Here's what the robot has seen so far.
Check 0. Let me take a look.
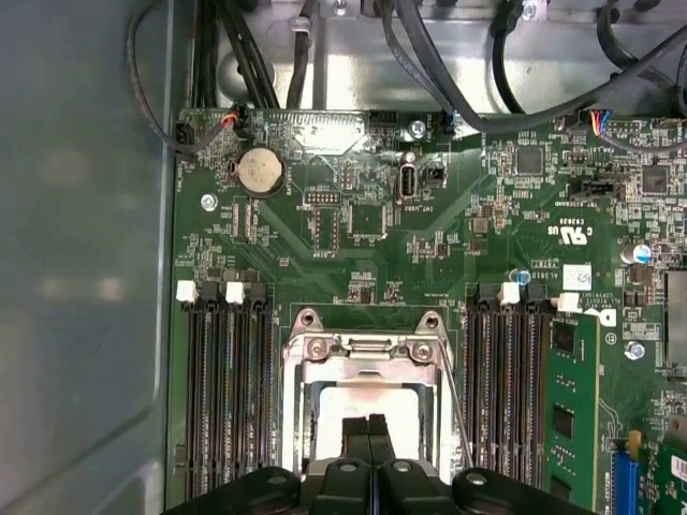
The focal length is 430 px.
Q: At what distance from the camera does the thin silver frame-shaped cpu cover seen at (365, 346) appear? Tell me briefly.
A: Estimated at 18.6 centimetres.
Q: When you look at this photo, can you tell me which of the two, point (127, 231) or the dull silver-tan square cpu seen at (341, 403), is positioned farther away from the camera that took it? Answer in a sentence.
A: I'd go with the dull silver-tan square cpu seen at (341, 403).
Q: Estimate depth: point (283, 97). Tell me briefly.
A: Around 21.1 centimetres.
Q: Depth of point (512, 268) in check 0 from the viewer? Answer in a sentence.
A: It's 19.3 centimetres away.
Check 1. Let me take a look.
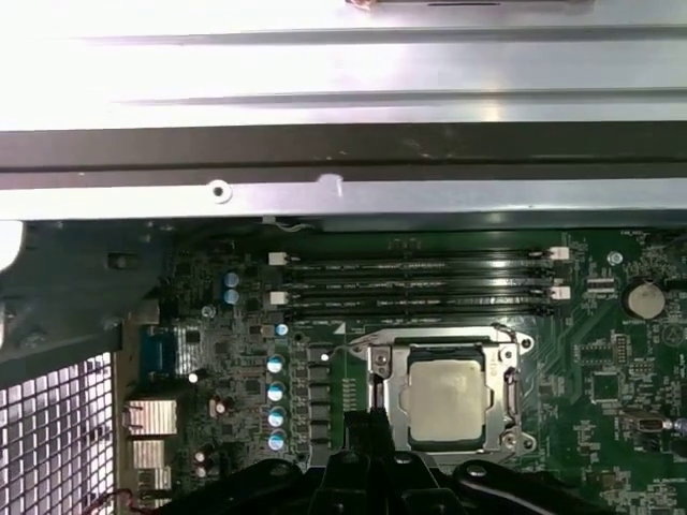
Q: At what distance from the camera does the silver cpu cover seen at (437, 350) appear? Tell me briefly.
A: 23.1 centimetres.
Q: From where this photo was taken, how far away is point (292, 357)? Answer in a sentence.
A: Its depth is about 23.5 centimetres.
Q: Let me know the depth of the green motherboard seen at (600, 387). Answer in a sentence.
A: The green motherboard seen at (600, 387) sits about 23.7 centimetres away.
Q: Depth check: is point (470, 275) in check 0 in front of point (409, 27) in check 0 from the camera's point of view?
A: No
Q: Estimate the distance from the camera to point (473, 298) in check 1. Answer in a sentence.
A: I'd estimate 23.5 centimetres.
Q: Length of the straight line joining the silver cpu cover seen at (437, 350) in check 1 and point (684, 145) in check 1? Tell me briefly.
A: Around 16.2 centimetres.
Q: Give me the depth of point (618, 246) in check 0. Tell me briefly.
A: 19.3 centimetres or so.
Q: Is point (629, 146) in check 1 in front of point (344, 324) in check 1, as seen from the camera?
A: Yes
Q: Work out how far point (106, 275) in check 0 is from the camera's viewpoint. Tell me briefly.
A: About 14.5 centimetres.
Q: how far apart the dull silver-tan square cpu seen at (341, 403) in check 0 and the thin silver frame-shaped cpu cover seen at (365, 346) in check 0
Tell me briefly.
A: Just about 2.7 centimetres.
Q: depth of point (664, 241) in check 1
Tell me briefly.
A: 23.8 centimetres or so.
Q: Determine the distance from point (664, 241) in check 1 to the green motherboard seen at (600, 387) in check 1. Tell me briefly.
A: roughly 9.0 centimetres
